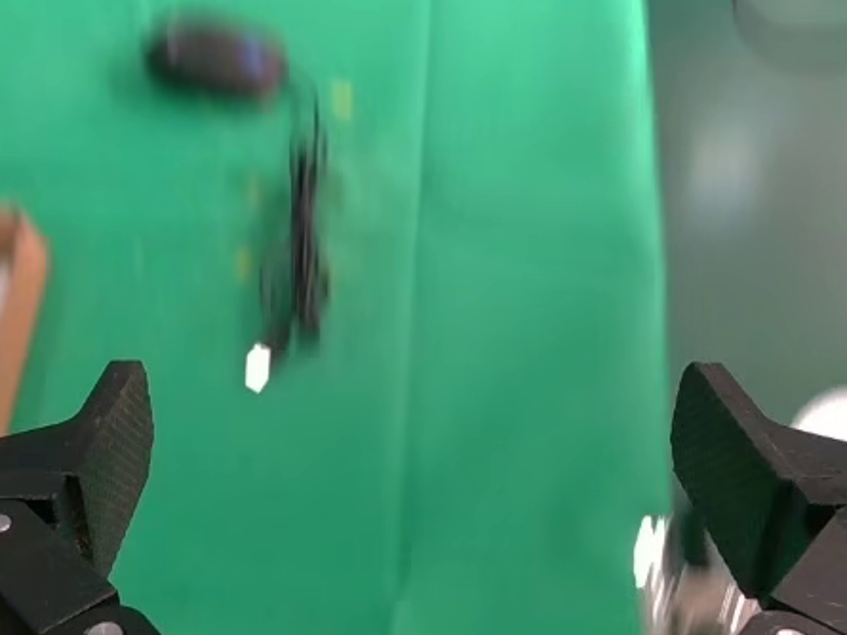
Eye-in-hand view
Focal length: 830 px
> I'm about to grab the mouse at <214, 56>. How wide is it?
I'd say 4.9 cm.
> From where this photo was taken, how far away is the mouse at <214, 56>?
The camera is 51.3 cm from the mouse at <214, 56>.
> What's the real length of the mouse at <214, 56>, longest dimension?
Somewhere around 8.9 cm.
